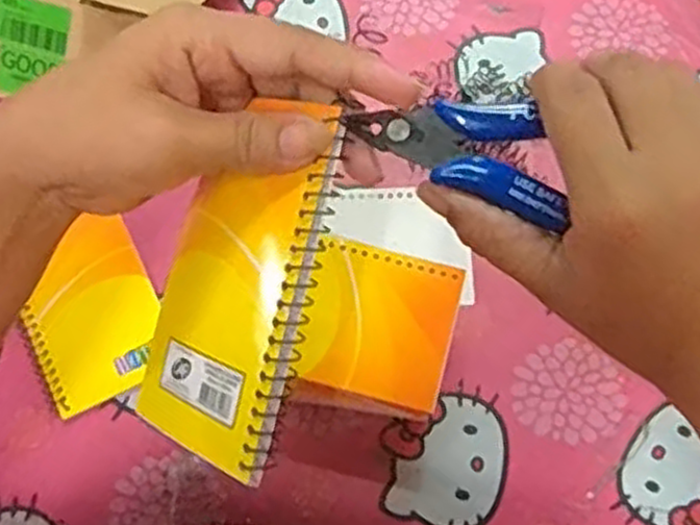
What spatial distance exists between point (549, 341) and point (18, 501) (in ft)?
1.098

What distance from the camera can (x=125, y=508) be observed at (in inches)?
18.84

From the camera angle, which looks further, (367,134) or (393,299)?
(393,299)

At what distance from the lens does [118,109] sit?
0.259 meters

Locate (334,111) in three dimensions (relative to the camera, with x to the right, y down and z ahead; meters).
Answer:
(-0.005, -0.051, 0.272)

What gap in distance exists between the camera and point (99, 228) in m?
0.513

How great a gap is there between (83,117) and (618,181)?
16.7 centimetres

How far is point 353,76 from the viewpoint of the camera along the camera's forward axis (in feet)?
0.856

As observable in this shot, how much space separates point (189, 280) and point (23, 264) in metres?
0.063

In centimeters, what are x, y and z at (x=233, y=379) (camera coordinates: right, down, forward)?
(-4.1, 4.2, 28.7)

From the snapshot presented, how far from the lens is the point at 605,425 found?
48.9 centimetres

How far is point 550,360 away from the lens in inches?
19.72

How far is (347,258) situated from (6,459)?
0.240 metres

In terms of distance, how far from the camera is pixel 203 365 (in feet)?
0.986

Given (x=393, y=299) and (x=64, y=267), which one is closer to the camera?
(x=393, y=299)

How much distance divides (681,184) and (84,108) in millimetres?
184

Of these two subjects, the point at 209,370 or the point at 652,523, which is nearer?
the point at 209,370

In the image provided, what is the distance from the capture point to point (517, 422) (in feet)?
1.607

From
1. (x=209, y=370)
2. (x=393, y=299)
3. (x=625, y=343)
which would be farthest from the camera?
(x=393, y=299)

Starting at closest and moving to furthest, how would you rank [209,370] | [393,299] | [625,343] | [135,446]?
1. [625,343]
2. [209,370]
3. [393,299]
4. [135,446]

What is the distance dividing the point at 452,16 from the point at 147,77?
358 mm

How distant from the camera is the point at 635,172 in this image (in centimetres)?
23.8

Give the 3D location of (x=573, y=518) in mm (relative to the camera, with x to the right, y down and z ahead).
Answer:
(131, 149, 474)
